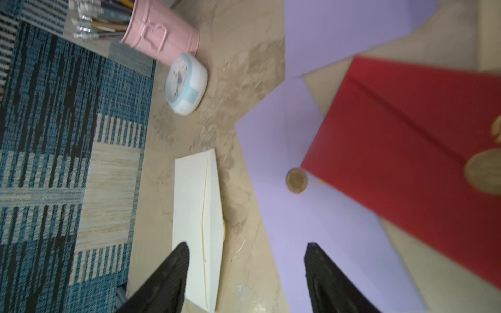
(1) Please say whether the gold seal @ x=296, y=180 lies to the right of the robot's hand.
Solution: Yes
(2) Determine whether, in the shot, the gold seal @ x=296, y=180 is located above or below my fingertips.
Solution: Above
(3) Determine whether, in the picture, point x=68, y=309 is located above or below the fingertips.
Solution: Below
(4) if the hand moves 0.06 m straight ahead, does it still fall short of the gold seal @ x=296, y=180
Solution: Yes
